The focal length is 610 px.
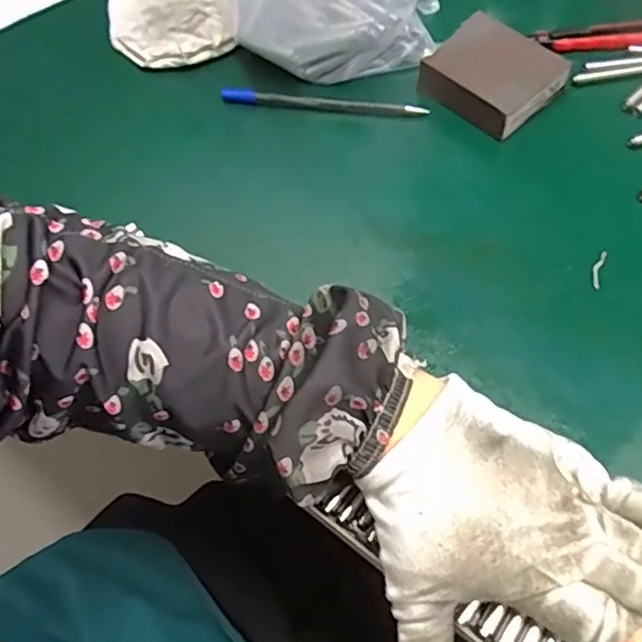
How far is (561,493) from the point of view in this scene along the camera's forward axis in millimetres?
254

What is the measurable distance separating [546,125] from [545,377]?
0.190 metres

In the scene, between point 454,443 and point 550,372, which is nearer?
point 454,443

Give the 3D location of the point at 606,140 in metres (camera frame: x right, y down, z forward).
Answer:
(0.190, -0.120, 0.394)

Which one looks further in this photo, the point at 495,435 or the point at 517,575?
the point at 495,435

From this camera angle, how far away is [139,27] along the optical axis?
474mm

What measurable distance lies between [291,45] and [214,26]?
3.01 inches

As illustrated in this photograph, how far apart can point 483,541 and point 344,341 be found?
0.316ft

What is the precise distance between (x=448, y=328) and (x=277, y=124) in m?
0.207

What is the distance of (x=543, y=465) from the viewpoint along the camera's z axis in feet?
0.850

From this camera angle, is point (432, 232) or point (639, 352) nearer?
point (639, 352)

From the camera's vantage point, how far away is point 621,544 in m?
0.255

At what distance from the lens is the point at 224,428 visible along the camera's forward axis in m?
0.252

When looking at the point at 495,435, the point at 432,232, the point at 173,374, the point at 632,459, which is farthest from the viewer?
the point at 432,232

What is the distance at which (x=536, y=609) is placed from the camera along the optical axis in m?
0.241

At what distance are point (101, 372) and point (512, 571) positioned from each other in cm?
17.6

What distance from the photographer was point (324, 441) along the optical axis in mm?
236

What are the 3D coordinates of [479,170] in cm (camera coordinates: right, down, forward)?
(10.3, -9.8, 39.1)

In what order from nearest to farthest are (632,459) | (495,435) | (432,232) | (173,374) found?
(173,374)
(495,435)
(632,459)
(432,232)

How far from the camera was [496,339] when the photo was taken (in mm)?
328

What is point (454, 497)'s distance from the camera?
24.5 centimetres

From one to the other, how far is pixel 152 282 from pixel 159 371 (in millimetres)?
34

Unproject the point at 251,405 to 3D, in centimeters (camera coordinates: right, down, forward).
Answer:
(-2.7, 3.3, 24.2)
